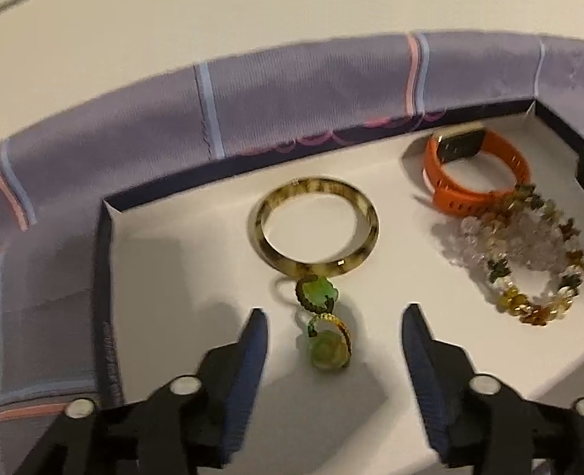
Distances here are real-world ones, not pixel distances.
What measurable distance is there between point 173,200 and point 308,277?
0.085 m

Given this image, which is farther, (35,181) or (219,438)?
(35,181)

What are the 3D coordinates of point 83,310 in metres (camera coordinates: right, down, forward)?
(-0.109, 0.038, 0.166)

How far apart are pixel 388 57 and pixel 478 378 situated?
0.824 ft

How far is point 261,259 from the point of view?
178 millimetres

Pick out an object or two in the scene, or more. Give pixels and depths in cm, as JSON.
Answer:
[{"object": "white-lined box", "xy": [188, 268], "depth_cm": 17.8}]

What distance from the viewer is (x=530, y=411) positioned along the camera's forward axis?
61 mm

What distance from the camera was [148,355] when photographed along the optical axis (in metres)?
0.150

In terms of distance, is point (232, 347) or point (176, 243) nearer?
point (232, 347)

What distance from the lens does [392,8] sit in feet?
0.801

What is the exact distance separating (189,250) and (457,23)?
0.294 m

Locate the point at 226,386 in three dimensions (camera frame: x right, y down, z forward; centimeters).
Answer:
(-1.6, 3.6, 8.2)

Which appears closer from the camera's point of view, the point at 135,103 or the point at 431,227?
the point at 431,227

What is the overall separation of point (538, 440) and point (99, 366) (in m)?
0.142

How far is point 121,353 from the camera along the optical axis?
0.150 metres

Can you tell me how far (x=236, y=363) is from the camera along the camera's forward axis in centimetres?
9.0

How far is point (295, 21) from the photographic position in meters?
0.235

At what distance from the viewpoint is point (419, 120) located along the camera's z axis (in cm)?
20.3
